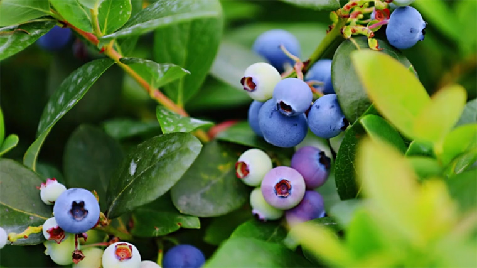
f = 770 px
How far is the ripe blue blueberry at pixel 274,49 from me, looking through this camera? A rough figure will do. 10 inches
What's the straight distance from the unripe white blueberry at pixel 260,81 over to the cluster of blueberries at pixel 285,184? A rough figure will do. 1 inch
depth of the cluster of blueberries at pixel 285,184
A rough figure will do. 8 inches
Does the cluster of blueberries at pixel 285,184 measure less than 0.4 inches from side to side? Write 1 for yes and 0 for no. 0
